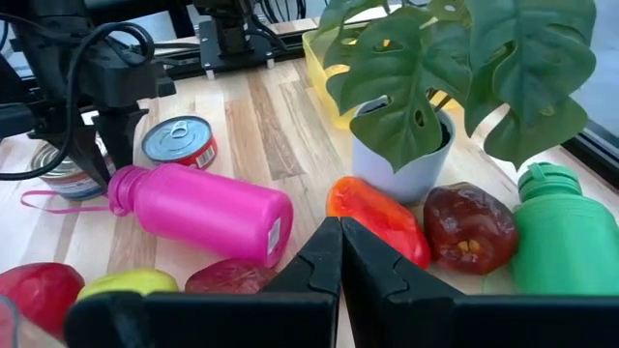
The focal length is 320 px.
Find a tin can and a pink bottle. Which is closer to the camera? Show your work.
Tin can: at (179, 143), depth ≈ 38.3 cm
Pink bottle: at (196, 207), depth ≈ 27.1 cm
Depths: 27.1 < 38.3
Closer to the camera: pink bottle
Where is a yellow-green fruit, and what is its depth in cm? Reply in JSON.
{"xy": [145, 280], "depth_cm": 22.7}
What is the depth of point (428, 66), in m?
0.191
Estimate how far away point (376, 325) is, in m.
0.064
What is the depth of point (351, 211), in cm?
28.1
